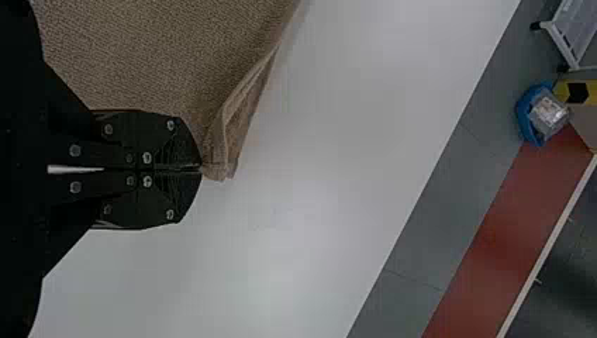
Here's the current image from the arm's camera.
Which has the larger distance to the camera, the spot at pixel (401,296) or the spot at pixel (400,37)? Tell me briefly. Answer: That would be the spot at pixel (401,296).
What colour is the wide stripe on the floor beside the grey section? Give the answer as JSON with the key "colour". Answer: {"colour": "red"}
Please report how much more distance separates the camera from the spot at pixel (462,273) than from the towel at pixel (176,57). Tell me briefly. Answer: Depth difference is 1.63 metres.
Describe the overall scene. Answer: A dark gripper holds the corner of a piece of textured fabric over a plain, smooth work surface. Beyond the surface's edge, the floor has differently coloured sections, with a container and part of a metal frame near the top right.
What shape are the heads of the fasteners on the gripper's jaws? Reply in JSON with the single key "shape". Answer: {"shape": "round"}
How far back from the lens is the spot at pixel (310,292)? Tell me briefly. Answer: Roughly 0.31 metres.
